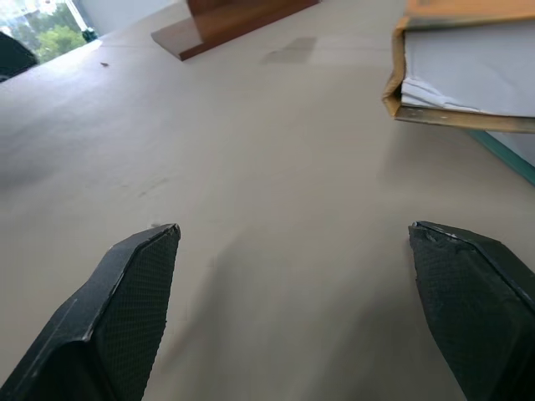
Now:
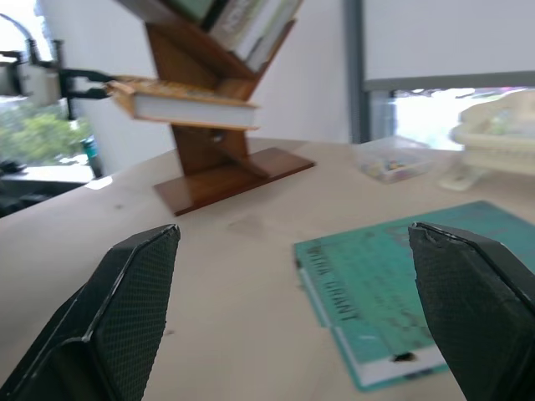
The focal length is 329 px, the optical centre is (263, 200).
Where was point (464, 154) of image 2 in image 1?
out of view
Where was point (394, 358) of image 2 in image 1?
out of view
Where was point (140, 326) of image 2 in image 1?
on the gripper
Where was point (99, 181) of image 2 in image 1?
[87, 46]
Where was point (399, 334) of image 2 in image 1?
out of view
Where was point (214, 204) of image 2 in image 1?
[238, 37]
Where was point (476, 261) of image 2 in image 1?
on the gripper
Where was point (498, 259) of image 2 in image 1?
on the gripper
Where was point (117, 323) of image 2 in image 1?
on the gripper
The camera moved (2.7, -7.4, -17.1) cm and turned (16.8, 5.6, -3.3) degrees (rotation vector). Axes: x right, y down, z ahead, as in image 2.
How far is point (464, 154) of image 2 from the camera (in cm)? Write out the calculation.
Match in image 1: out of view, so can't triangulate
Depth ≈ 40.9 cm
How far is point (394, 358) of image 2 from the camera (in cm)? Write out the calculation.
Match in image 1: out of view, so can't triangulate
Depth ≈ 22.0 cm
